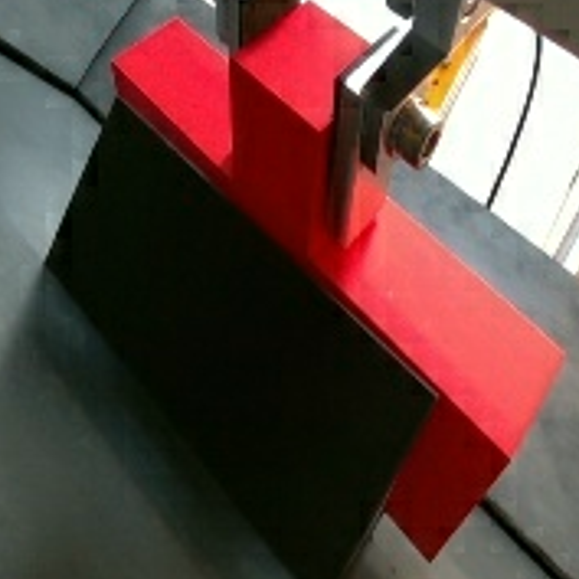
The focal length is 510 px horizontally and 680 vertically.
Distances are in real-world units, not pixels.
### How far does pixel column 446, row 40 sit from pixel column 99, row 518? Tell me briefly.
About 98 mm, straight-line.

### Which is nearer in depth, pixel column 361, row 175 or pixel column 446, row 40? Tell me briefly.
Pretty sure it's pixel column 446, row 40.

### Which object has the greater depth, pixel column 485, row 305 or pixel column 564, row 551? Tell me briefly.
Farther: pixel column 564, row 551

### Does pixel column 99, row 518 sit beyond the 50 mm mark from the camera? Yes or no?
yes

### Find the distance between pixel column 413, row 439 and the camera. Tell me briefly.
That's 123 mm.

